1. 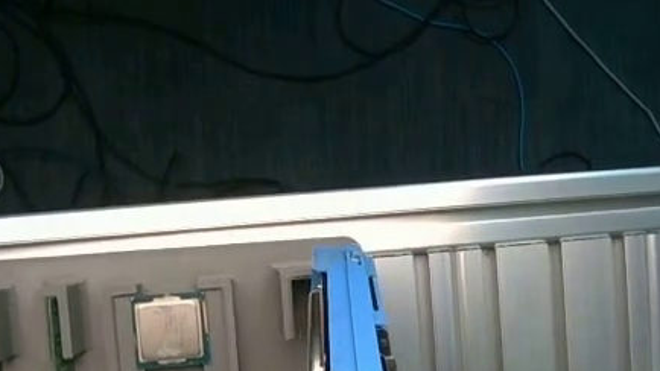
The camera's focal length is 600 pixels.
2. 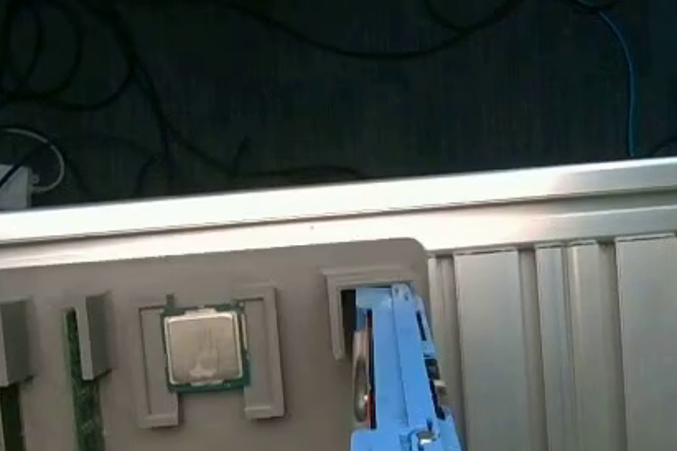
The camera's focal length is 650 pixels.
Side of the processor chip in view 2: left.
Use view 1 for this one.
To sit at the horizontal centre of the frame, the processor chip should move right.
